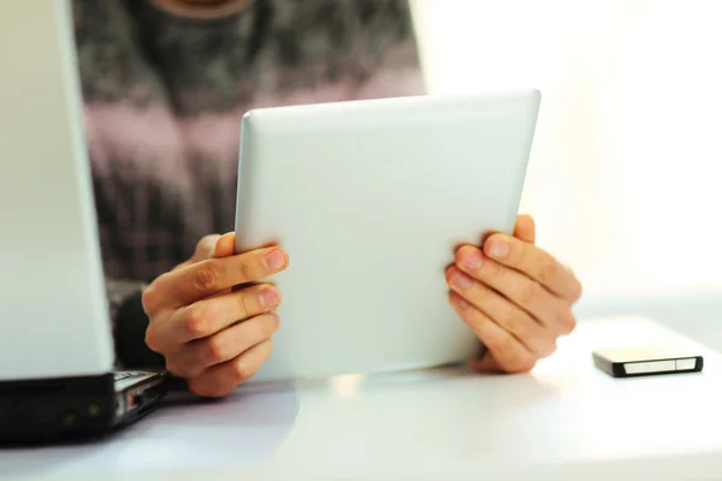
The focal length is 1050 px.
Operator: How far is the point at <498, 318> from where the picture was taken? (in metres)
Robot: 0.675 meters from the camera.
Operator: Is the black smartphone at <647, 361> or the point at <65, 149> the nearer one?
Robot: The point at <65, 149>, by the look of it.
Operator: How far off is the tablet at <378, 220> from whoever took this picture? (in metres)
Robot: I'd estimate 0.616 meters.
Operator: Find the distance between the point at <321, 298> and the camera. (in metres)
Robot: The point at <321, 298> sits about 0.645 meters away.
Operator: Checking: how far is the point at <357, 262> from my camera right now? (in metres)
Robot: Close to 0.632 meters.
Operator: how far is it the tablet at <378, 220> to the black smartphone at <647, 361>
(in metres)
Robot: Close to 0.199 meters.
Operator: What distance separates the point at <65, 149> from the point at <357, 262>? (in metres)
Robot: Somewhere around 0.214 meters.
